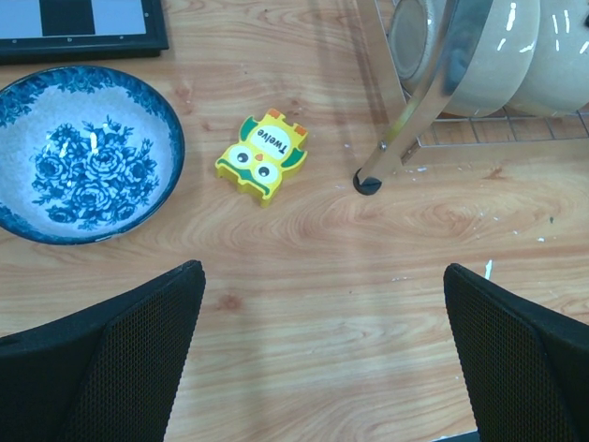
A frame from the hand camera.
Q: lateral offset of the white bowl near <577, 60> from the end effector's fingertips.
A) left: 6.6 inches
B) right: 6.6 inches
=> B) right: 6.6 inches
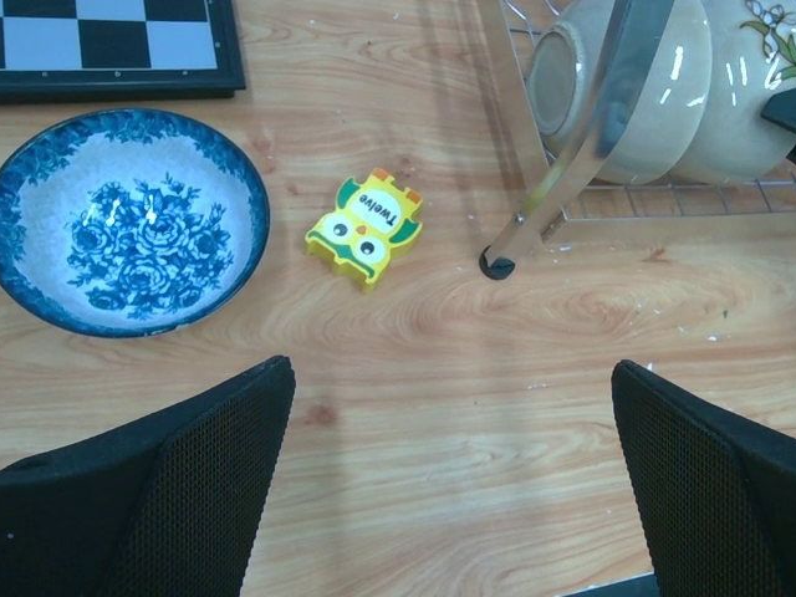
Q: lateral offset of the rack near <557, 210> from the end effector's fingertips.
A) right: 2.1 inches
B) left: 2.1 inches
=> A) right: 2.1 inches
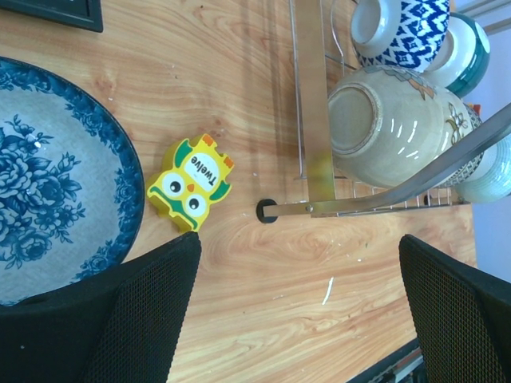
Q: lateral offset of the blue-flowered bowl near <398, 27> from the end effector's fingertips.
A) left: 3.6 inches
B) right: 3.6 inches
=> B) right: 3.6 inches
